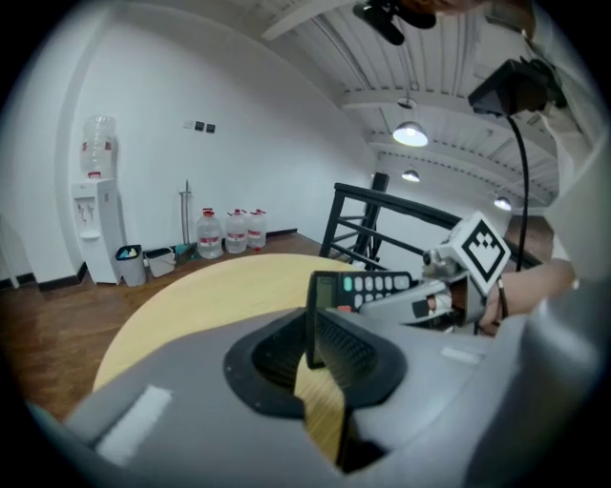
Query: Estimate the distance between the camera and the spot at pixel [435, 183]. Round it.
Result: 4.0 m
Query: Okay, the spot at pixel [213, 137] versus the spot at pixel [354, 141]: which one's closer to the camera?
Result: The spot at pixel [213, 137]
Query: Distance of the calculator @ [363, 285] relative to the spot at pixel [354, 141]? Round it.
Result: 4.1 m
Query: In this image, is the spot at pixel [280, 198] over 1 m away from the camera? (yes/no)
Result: Yes
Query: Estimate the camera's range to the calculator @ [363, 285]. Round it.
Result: 0.2 m
